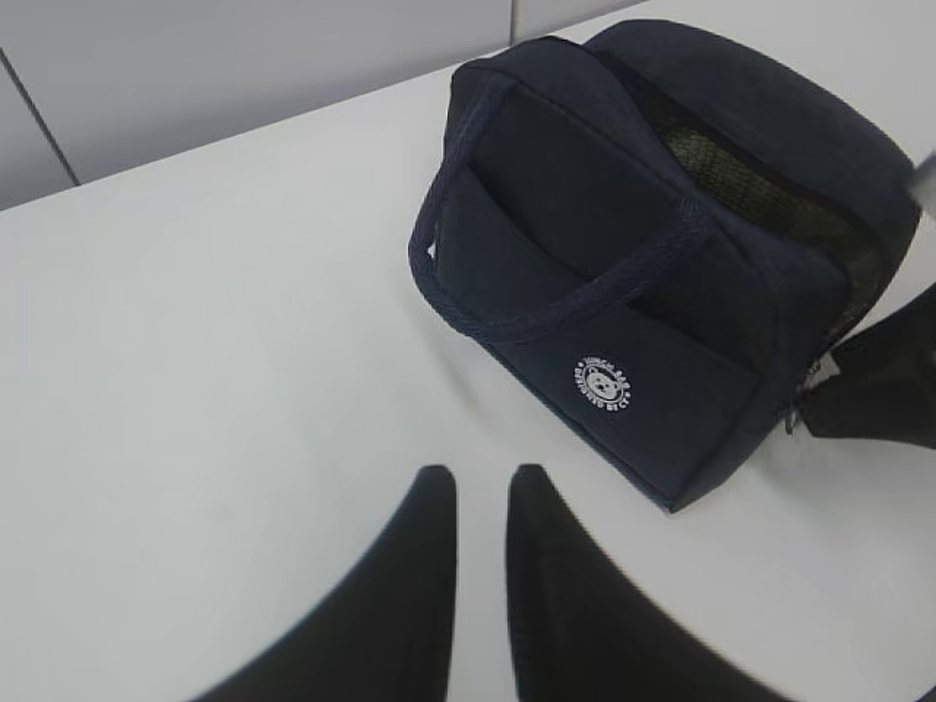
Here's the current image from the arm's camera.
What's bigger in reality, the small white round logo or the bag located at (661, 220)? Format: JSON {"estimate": "bag"}
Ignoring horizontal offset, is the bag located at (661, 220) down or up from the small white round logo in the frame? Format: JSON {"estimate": "up"}
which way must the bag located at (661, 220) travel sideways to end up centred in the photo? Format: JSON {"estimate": "left"}
